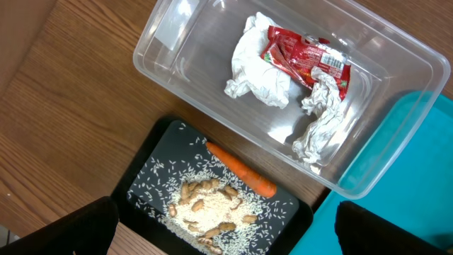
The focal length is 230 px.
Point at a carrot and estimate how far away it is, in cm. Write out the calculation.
Location: (260, 184)
Edges: (209, 150), (274, 194)
Apparent span = √((274 − 209)² + (194 − 150)²) = 78 px
Physical span ≈ 11.9 cm
Depth = focal length × physical span / apparent span = 230 × 11.9 / 78 = 35.1 cm
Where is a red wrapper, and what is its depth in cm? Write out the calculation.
Location: (296, 53)
Edges: (267, 46), (350, 75)
Apparent span = √((350 − 267)² + (75 − 46)²) = 88 px
Physical span ≈ 12.3 cm
Depth = focal length × physical span / apparent span = 230 × 12.3 / 88 = 32.1 cm
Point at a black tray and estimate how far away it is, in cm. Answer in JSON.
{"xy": [172, 132], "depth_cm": 37.3}
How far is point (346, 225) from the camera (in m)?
0.088
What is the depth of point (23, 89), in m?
0.387
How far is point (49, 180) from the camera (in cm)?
39.4
